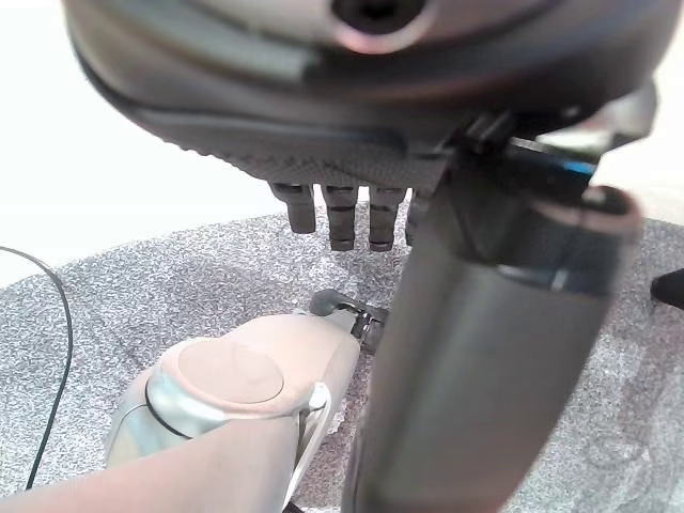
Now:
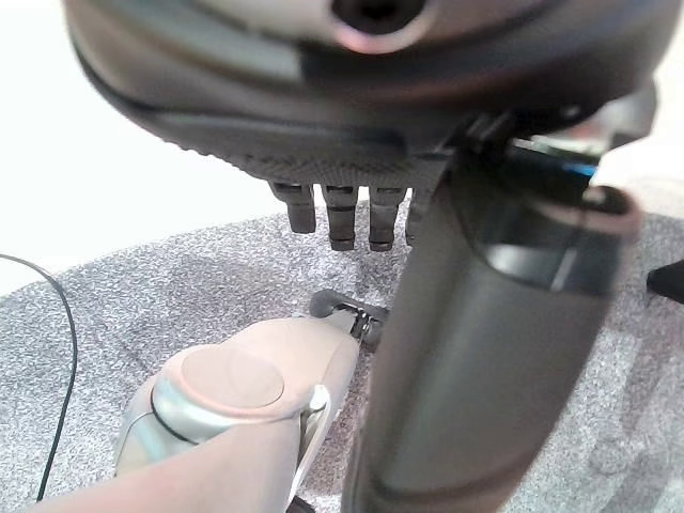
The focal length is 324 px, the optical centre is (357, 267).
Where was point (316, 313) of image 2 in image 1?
[317, 312]
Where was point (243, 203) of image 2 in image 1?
[246, 201]
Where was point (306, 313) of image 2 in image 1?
[306, 312]
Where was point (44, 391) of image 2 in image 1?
[37, 387]
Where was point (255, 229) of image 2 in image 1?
[258, 227]
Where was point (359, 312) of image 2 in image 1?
[360, 312]
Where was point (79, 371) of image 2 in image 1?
[74, 367]
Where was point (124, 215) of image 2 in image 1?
[126, 210]
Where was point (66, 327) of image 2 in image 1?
[63, 321]
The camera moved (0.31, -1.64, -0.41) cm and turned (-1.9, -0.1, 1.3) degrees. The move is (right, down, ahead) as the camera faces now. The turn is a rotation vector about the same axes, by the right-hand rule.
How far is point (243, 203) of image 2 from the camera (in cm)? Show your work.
Same point in image 1: (246, 201)
Lens distortion: small
Corrected for the turn = (246, 201) rotated by (1.9, 0.1, -1.3) degrees = (244, 192)
Disparity in y = 192 - 203 = -11 px
Pixels from centre = 192 - 267 = -75 px
Depth = (focal length * move down - pixels from centre * move ahead) / disparity = (324 * (-1.64) - (-75) * (-0.41)) / (-11) = (-531.36 - 30.75) / (-11) = -562.11 / (-11) = 51.1 cm
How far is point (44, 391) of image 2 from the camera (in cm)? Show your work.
Same point in image 1: (37, 387)
Lens distortion: small
Corrected for the turn = (37, 387) rotated by (1.9, 0.1, -1.3) degrees = (45, 382)
Disparity in y = 382 - 391 = -9 px, too small to triangulate
Depth ≈ 49.5 cm
